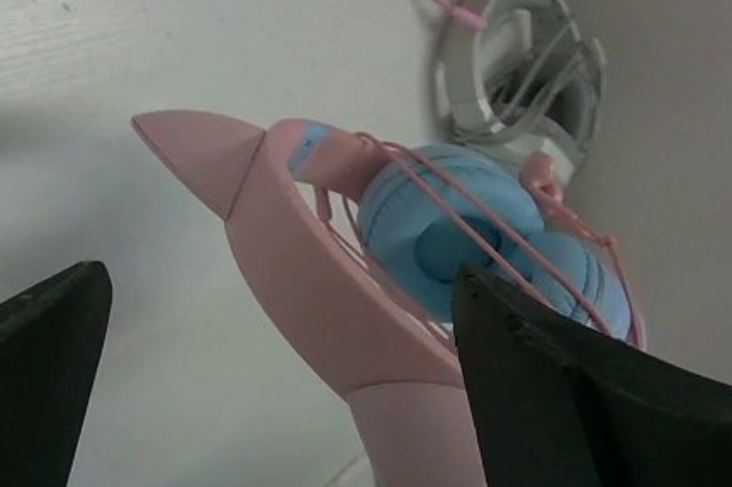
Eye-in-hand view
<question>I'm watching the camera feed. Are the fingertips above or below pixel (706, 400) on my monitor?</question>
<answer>In the picture, the fingertips are above pixel (706, 400).</answer>
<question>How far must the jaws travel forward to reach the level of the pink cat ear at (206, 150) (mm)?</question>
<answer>Around 52mm to go.</answer>
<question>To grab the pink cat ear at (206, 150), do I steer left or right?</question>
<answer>Left, as far as I can tell.</answer>
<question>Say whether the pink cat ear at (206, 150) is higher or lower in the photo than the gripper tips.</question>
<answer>The pink cat ear at (206, 150) is higher in the photo.</answer>
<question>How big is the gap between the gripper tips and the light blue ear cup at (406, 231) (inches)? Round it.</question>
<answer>Approximately 4in.</answer>
